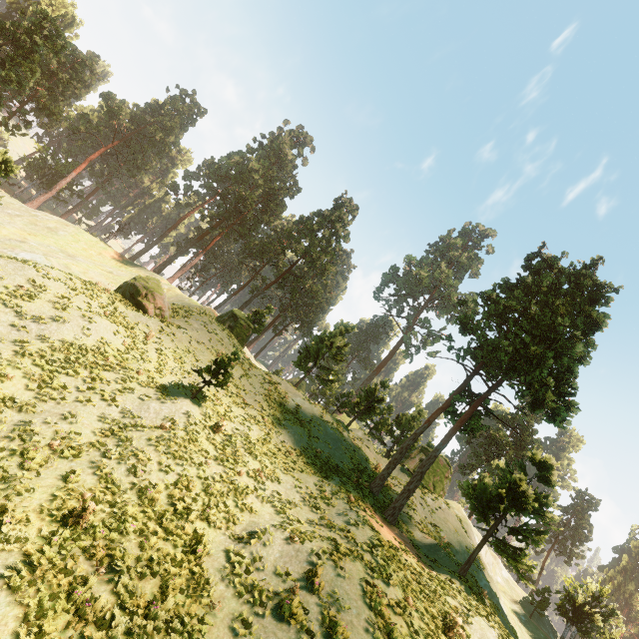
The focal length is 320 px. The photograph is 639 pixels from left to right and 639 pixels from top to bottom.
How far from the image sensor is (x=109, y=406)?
14719mm

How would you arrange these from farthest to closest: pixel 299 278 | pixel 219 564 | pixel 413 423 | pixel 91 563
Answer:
pixel 299 278 > pixel 413 423 > pixel 219 564 > pixel 91 563

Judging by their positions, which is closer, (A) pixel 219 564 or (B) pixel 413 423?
(A) pixel 219 564

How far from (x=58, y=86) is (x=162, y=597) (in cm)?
6719

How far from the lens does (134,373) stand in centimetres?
1789

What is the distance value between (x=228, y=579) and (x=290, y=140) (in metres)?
69.3

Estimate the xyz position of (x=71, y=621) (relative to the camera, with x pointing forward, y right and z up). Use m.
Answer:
(6.72, -5.22, -6.36)

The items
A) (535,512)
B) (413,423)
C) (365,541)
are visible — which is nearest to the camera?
(365,541)

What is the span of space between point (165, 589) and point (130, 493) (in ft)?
12.5

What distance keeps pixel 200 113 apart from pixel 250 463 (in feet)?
233

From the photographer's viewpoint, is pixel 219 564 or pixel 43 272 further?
pixel 43 272

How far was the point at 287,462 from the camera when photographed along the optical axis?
18.4 m

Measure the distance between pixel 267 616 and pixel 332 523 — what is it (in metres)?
5.68

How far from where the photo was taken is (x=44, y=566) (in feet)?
23.8

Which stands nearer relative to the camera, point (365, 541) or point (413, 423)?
point (365, 541)

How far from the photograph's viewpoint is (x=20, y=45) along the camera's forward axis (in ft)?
111

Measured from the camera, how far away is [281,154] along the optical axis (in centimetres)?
6059

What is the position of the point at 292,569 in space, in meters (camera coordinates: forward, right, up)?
(10.88, -0.93, -8.51)

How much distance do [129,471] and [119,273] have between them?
40.5 m

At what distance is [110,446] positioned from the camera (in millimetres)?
12695

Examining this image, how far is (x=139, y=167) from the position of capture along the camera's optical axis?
6131cm

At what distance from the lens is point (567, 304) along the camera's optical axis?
873 inches

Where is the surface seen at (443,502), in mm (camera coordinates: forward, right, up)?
(30688, 11939, -17597)
